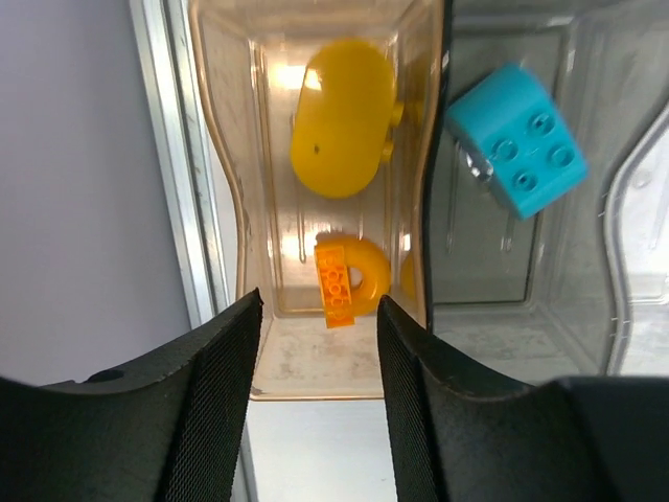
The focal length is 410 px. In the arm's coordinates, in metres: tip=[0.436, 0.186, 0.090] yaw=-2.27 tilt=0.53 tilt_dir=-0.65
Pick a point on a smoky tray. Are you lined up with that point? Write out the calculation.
Smoky tray: at (491, 261)
Going straight down, the gripper lands at: (327, 242)
Gap right in the picture ≈ 0.090 m
Gap up in the picture ≈ -0.014 m
Picture right, in the arm's axes = (cos(yaw), sin(yaw)) = (cos(-2.27), sin(-2.27)) = (-0.644, -0.765)
Picture up, in the arm's axes = (-sin(yaw), cos(yaw)) = (0.765, -0.644)
Move = gap right · picture right + gap up · picture up = 0.090 · (-0.644, -0.765) + (-0.014) · (0.765, -0.644) = (-0.069, -0.060) m
Goal = tip + move = (0.436, 0.186) + (-0.069, -0.060) = (0.367, 0.126) m
Distance to move = √((-0.069)² + (-0.060)²) = 0.091 m
Lined up (within 0.02 m)? 0.091 ≥ 0.02, so no
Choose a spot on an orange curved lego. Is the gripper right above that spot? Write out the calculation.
Orange curved lego: at (350, 277)
Going straight down, the gripper lands at: (327, 242)
Gap right in the picture ≈ 0.012 m
Gap up in the picture ≈ -0.022 m
Picture right, in the arm's axes = (cos(yaw), sin(yaw)) = (cos(-2.27), sin(-2.27)) = (-0.644, -0.765)
Picture up, in the arm's axes = (-sin(yaw), cos(yaw)) = (0.765, -0.644)
Move = gap right · picture right + gap up · picture up = 0.012 · (-0.644, -0.765) + (-0.022) · (0.765, -0.644) = (-0.025, 0.005) m
Goal = tip + move = (0.436, 0.186) + (-0.025, 0.005) = (0.411, 0.191) m
Distance to move = √((-0.025)² + 0.005²) = 0.025 m
Lined up (within 0.02 m)? 0.025 ≥ 0.02, so no
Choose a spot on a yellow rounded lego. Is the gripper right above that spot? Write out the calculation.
Yellow rounded lego: at (340, 115)
Going straight down, the gripper lands at: (327, 242)
Gap right in the picture ≈ 0.007 m
Gap up in the picture ≈ 0.063 m
Picture right, in the arm's axes = (cos(yaw), sin(yaw)) = (cos(-2.27), sin(-2.27)) = (-0.644, -0.765)
Picture up, in the arm's axes = (-sin(yaw), cos(yaw)) = (0.765, -0.644)
Move = gap right · picture right + gap up · picture up = 0.007 · (-0.644, -0.765) + 0.063 · (0.765, -0.644) = (0.044, -0.046) m
Goal = tip + move = (0.436, 0.186) + (0.044, -0.046) = (0.480, 0.140) m
Distance to move = √(0.044² + (-0.046)²) = 0.064 m
Lined up (within 0.02 m)? 0.064 ≥ 0.02, so no
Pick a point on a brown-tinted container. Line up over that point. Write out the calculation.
Brown-tinted container: at (225, 157)
Going straight down, the gripper lands at: (327, 242)
Gap right in the picture ≈ -0.036 m
Gap up in the picture ≈ 0.048 m
Picture right, in the arm's axes = (cos(yaw), sin(yaw)) = (cos(-2.27), sin(-2.27)) = (-0.644, -0.765)
Picture up, in the arm's axes = (-sin(yaw), cos(yaw)) = (0.765, -0.644)
Move = gap right · picture right + gap up · picture up = -0.036 · (-0.644, -0.765) + 0.048 · (0.765, -0.644) = (0.060, -0.003) m
Goal = tip + move = (0.436, 0.186) + (0.060, -0.003) = (0.496, 0.183) m
Distance to move = √(0.060² + (-0.003)²) = 0.060 m
Already lined up (within 0.02 m)? 0.060 ≥ 0.02, so no
